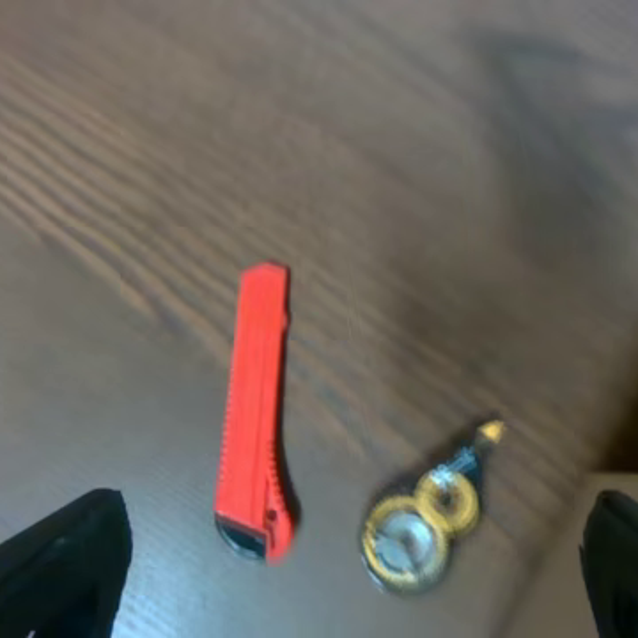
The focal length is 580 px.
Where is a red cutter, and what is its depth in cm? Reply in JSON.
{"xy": [250, 507], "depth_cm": 27.1}
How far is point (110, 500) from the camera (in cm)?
9.0
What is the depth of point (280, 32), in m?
0.349
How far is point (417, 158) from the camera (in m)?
0.334
